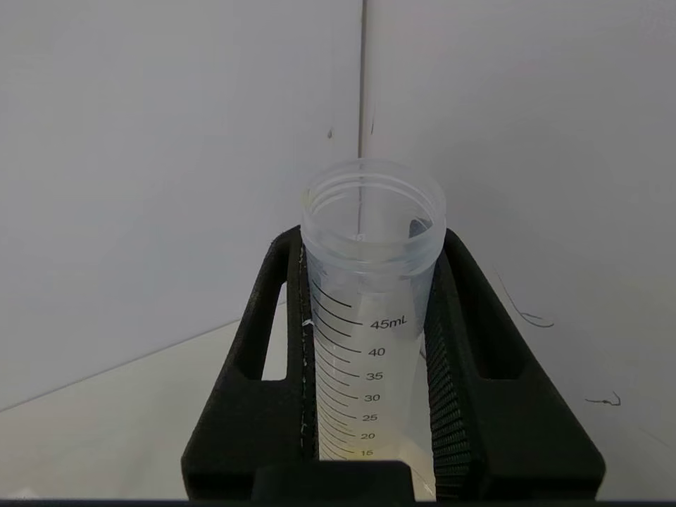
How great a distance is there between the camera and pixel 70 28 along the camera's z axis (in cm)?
16.7

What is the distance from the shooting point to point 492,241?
19.4cm

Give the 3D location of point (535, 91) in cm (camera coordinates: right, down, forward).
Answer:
(6.4, -5.2, 15.0)

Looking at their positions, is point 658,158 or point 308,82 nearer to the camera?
point 658,158

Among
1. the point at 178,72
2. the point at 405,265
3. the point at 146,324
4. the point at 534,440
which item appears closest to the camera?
the point at 534,440

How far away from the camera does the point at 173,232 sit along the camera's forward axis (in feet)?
0.801

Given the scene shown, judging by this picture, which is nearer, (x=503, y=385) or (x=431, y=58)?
(x=503, y=385)

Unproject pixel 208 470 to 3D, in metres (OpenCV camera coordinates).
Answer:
(-0.020, 0.033, 0.068)

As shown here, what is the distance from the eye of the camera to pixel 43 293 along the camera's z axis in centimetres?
22.8

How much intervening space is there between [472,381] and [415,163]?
15.7 centimetres

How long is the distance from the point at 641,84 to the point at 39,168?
0.714 feet

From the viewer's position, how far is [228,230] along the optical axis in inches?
10.29

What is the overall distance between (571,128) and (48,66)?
7.33 inches

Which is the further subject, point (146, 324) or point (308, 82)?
point (146, 324)

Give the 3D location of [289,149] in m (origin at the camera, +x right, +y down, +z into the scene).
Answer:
(-0.026, -0.056, 0.247)

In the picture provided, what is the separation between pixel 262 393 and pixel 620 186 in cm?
11.8

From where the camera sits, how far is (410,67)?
20.2cm

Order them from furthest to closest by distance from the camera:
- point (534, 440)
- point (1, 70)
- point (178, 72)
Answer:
point (178, 72), point (1, 70), point (534, 440)

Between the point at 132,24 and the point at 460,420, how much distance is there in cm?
18.2

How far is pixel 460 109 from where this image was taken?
184mm

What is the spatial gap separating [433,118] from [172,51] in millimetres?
113

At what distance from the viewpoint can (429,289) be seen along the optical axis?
0.376ft

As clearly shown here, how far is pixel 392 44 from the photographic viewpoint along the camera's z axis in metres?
0.206
